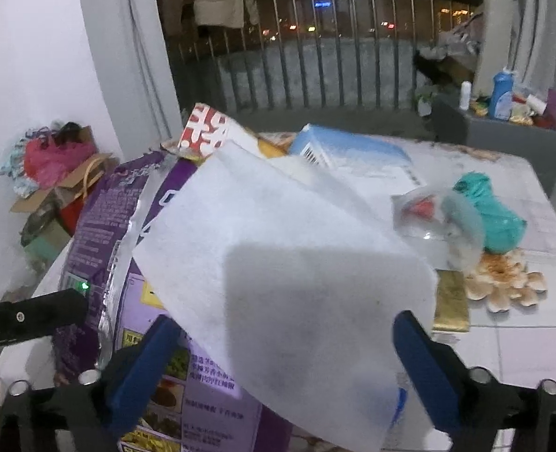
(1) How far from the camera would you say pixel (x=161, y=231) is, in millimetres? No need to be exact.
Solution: 95mm.
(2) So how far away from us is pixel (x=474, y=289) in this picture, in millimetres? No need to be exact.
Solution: 205mm.
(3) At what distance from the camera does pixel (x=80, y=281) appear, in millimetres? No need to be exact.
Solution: 126mm.
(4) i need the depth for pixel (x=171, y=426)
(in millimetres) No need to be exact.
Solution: 99mm.
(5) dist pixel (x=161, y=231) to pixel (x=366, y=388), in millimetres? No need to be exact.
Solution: 104mm.
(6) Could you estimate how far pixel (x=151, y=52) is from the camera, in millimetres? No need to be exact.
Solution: 1099mm.
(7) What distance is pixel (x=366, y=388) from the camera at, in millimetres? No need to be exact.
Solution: 104mm.
